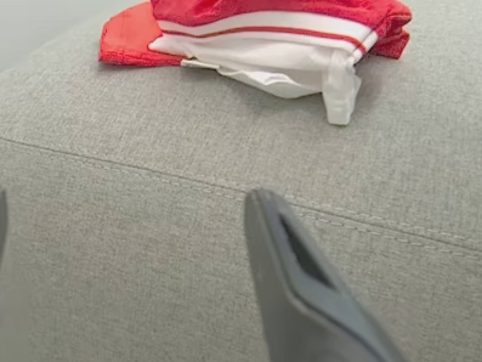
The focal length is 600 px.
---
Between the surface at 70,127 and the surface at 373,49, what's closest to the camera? The surface at 70,127.
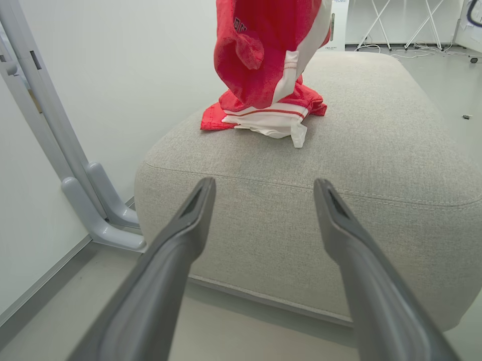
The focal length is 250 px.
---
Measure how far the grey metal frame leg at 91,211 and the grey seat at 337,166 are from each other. 58 cm.
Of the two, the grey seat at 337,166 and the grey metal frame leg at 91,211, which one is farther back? The grey metal frame leg.
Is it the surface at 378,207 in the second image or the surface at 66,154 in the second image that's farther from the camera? The surface at 66,154 in the second image.
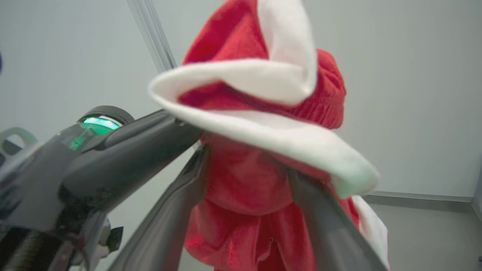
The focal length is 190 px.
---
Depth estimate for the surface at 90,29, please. 53 cm.
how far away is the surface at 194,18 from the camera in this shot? 62 cm.
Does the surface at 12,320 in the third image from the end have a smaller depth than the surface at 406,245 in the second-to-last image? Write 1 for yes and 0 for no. 0
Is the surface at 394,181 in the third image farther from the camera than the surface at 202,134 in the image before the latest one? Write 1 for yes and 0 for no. 1
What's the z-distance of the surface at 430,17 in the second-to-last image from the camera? 239 cm.
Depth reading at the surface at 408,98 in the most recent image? 44 cm.
